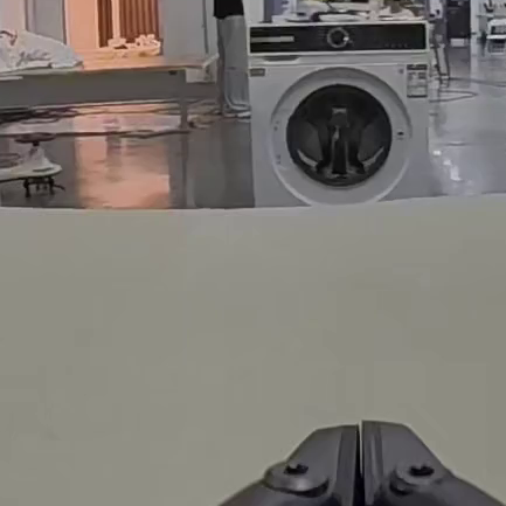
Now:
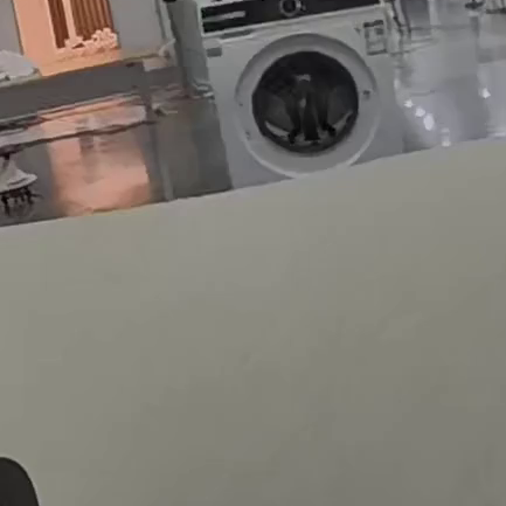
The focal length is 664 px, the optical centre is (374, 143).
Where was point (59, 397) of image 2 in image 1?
[58, 377]
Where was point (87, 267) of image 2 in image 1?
[103, 258]
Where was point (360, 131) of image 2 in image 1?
[389, 171]
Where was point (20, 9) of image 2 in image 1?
[70, 2]
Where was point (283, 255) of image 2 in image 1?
[298, 276]
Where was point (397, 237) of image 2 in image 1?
[413, 275]
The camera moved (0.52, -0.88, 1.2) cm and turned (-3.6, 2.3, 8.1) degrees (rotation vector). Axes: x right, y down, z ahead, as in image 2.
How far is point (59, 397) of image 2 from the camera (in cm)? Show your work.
Same point in image 1: (58, 377)
Lens distortion: too large to triangulate
Estimated depth: about 49.7 cm
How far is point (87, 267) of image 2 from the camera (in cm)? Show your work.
Same point in image 1: (103, 258)
Lens distortion: too large to triangulate
Estimated depth: about 77.6 cm
